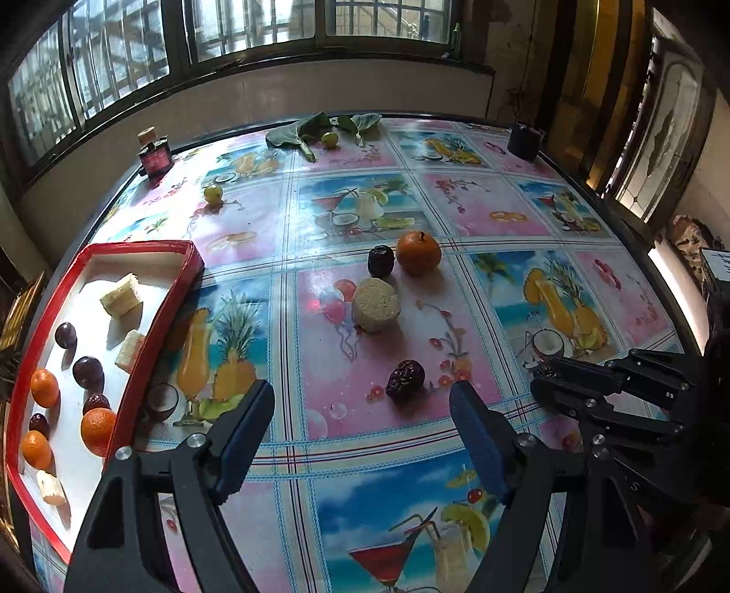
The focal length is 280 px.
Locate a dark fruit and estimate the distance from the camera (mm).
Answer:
(380,261), 192 mm

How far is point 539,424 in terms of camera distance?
0.470ft

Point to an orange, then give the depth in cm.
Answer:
[419, 252], 19.4 cm

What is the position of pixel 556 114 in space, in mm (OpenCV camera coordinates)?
(876, -874, 803)

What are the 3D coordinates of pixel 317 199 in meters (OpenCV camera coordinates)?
(-0.045, -0.112, 0.271)

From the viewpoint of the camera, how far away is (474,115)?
40.51 inches

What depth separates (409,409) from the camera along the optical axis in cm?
15.3

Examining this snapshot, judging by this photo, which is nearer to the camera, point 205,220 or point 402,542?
point 402,542

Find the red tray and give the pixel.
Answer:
(151, 319)

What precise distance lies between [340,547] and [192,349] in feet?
0.522

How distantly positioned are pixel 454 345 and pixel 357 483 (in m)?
0.105

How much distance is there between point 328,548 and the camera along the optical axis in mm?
106

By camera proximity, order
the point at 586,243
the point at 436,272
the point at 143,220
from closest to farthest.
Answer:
the point at 436,272, the point at 586,243, the point at 143,220

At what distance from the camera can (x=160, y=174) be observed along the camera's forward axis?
346mm

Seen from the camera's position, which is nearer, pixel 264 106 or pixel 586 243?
pixel 586 243

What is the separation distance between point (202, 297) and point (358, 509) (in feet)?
0.610

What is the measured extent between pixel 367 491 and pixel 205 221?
288mm

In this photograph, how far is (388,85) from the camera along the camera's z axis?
2.875 feet

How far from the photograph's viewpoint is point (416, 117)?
44.4 cm

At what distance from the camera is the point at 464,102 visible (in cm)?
97.4

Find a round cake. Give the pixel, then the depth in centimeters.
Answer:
(375, 304), 16.8 centimeters
